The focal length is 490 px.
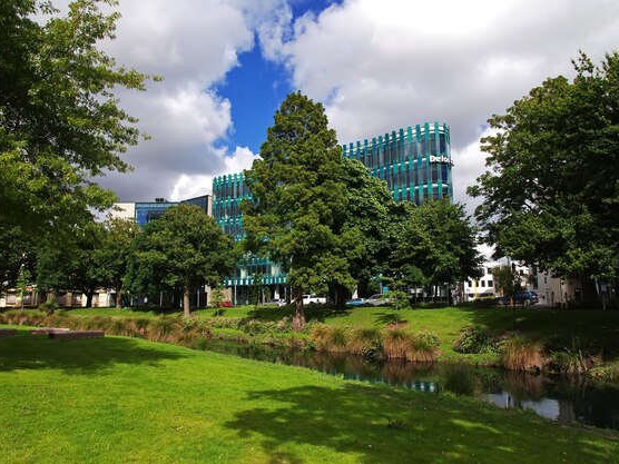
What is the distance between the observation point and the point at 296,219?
35.9 m

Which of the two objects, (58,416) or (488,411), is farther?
(488,411)

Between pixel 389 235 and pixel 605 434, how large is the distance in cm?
3213

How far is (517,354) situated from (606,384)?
13.3 ft

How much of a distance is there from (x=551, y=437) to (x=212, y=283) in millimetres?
51880

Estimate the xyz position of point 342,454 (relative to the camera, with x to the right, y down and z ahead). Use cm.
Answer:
(49, 330, 722)

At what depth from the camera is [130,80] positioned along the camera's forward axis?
14.0 meters

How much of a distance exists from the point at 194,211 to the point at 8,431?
53244 millimetres

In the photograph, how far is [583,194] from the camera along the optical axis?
21.7 m

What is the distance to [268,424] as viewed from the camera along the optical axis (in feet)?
28.8

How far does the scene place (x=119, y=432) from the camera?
776 centimetres

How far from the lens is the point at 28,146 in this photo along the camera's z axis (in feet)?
40.4

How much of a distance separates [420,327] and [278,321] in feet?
41.5

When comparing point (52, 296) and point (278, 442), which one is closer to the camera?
point (278, 442)

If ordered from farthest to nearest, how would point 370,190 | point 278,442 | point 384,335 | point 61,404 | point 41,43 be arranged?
point 370,190 > point 384,335 > point 41,43 > point 61,404 > point 278,442

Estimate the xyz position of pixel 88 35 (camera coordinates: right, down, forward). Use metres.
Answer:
(-5.78, -5.15, 12.86)

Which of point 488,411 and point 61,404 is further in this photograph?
point 488,411

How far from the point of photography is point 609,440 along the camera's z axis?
10073mm

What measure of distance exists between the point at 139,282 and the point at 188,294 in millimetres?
6702

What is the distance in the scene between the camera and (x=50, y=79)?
40.4ft

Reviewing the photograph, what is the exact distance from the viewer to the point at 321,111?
129ft

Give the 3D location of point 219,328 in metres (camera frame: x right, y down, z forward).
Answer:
(-7.73, 8.36, 42.24)

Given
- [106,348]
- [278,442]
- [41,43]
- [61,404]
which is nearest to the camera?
[278,442]
